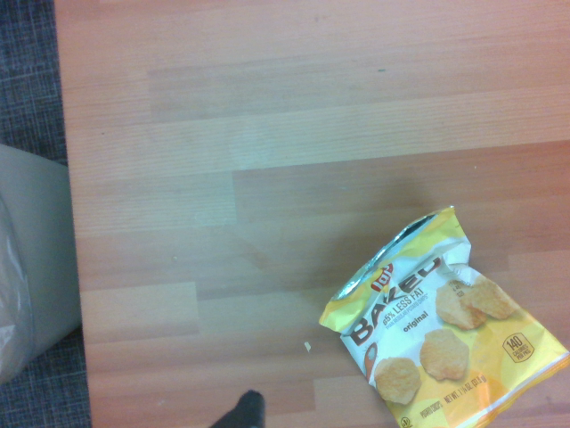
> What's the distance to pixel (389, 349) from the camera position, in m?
Approx. 0.394 m.
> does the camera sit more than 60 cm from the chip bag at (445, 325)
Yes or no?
No.
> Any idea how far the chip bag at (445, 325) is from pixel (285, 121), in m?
Approx. 0.201 m.
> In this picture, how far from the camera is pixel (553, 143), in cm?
Approx. 43.8 cm.
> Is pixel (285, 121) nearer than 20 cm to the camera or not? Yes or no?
No.
